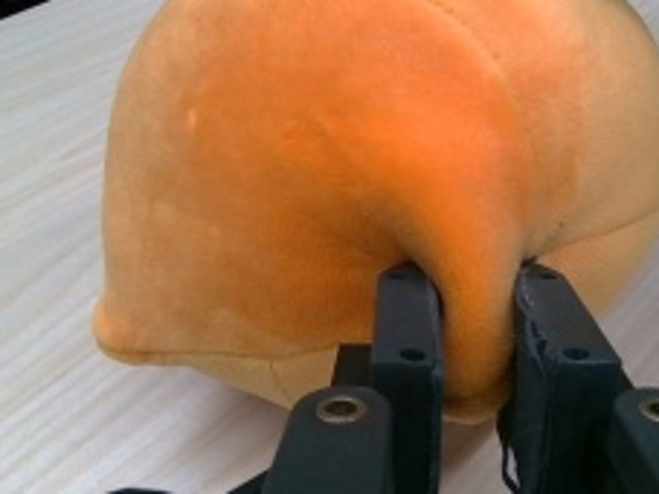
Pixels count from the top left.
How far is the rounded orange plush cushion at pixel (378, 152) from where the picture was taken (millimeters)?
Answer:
90 mm.
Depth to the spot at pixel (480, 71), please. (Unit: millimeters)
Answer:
90 mm.
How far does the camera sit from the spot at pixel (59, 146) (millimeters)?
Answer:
296 mm.
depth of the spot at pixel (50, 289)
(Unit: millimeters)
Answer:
230 mm.
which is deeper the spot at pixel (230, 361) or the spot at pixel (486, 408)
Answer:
The spot at pixel (230, 361).
